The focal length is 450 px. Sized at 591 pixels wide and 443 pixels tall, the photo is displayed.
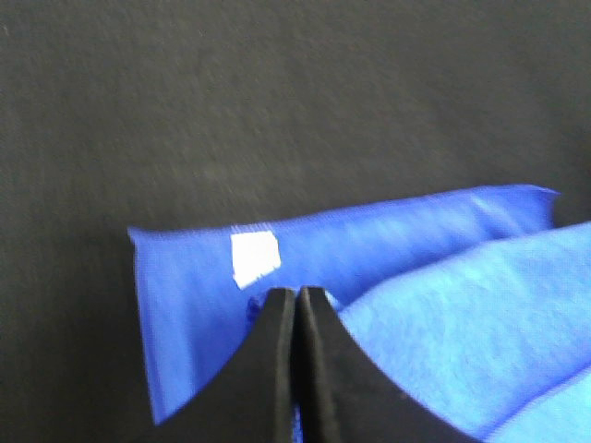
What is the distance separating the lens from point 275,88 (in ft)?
1.089

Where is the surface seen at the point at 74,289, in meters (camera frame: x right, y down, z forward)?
(-0.110, 0.044, 0.231)

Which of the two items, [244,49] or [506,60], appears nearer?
[244,49]

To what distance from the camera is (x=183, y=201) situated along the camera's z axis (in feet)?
0.901

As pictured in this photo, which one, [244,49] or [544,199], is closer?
[244,49]

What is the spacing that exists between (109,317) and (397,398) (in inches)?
7.72

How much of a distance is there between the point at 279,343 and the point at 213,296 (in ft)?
0.533

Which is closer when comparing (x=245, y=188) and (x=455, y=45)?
(x=245, y=188)

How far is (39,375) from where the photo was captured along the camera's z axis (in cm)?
20.6

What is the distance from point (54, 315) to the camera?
223mm

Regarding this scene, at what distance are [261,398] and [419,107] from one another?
0.349 m

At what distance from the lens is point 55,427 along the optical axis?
0.200 metres

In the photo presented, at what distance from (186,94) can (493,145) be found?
0.864 ft

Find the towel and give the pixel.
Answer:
(434, 305)

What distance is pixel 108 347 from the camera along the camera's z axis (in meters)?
0.222

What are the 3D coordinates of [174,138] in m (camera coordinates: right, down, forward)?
(-0.076, -0.040, 0.291)

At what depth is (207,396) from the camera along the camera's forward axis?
0.071 meters

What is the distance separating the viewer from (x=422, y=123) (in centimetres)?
37.6
